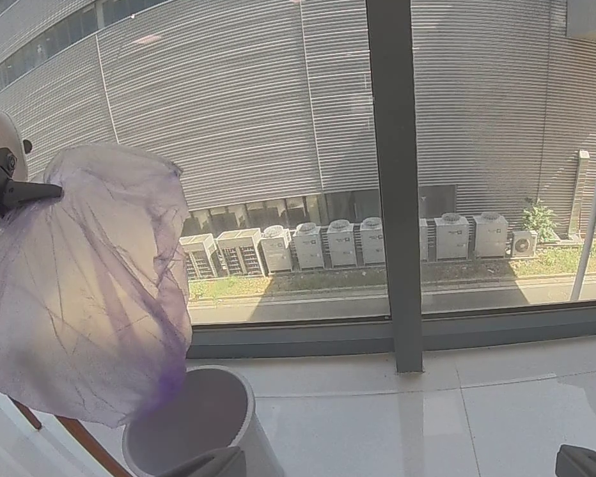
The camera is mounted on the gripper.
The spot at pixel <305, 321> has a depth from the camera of 0.93 m.
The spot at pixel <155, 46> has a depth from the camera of 0.74 m.
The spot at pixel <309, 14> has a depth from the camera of 0.64 m.
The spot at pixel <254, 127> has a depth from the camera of 0.77 m.
